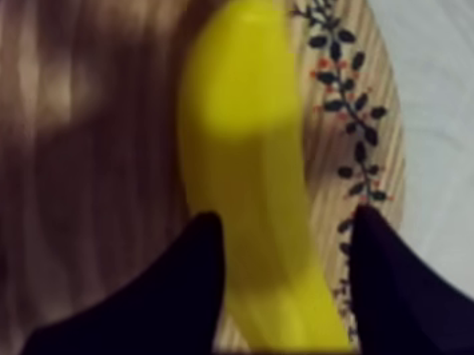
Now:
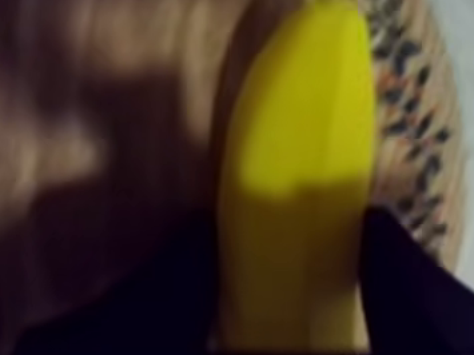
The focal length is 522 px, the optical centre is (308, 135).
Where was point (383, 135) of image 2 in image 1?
[323, 109]
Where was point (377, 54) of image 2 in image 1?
[315, 41]
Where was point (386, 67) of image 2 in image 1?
[323, 52]
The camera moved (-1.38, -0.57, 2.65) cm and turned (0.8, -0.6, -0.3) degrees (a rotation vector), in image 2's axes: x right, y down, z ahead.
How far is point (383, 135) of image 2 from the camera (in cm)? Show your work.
In image 1: (323, 109)
Lens distortion: small
With the camera's turn undone = (323, 109) rotated by (-0.8, 0.6, 0.3) degrees = (329, 116)
Disparity in x = 329 - 383 = -54 px
Pixels from centre = 329 - 308 = 21 px
Depth = (focal length * move right - pixels from centre * move ahead) / disparity = (522 * (-1.38) - 21 * 2.65) / (-54) = (-720.36 - 55.65) / (-54) = -776.01 / (-54) = 14.4 cm
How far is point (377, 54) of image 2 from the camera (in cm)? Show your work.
In image 1: (315, 41)
Lens distortion: small
With the camera's turn undone = (315, 41) rotated by (-0.8, 0.6, 0.3) degrees = (321, 49)
Disparity in x = 321 - 377 = -56 px
Pixels from centre = 321 - 308 = 13 px
Depth = (focal length * move right - pixels from centre * move ahead) / disparity = (522 * (-1.38) - 13 * 2.65) / (-56) = (-720.36 - 34.45) / (-56) = -754.81 / (-56) = 13.5 cm
